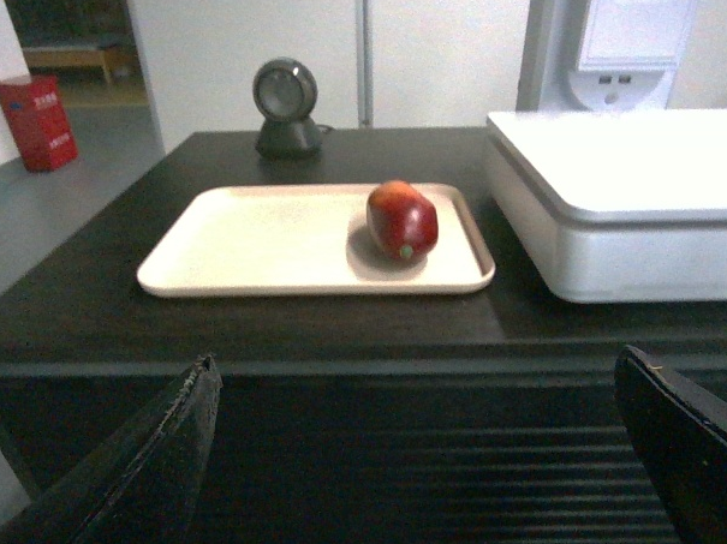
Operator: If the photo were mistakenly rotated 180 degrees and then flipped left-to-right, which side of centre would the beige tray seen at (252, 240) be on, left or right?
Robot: left
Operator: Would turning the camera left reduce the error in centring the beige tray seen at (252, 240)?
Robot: yes
